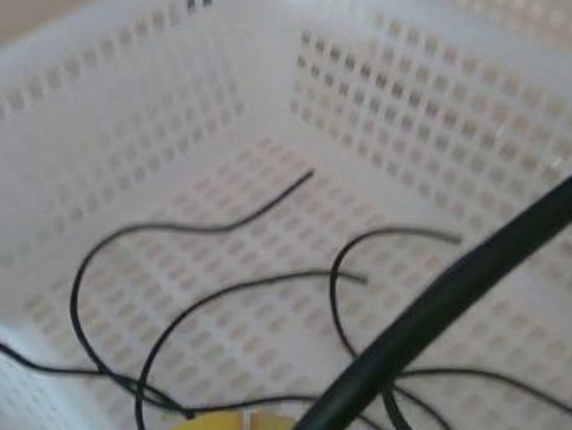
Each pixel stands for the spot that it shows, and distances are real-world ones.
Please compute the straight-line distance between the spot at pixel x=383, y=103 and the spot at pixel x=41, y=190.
Approximately 178 mm
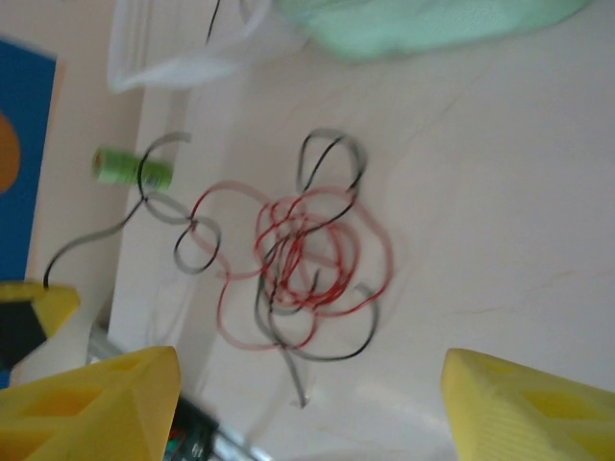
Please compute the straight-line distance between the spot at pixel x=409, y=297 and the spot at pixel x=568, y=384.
Approximately 271 mm
